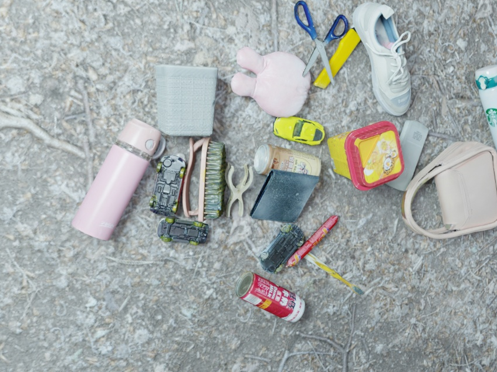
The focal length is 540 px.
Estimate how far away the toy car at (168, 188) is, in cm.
92.7
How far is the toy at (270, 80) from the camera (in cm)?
97.6
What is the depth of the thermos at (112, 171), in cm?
88.6
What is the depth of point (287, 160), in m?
0.98
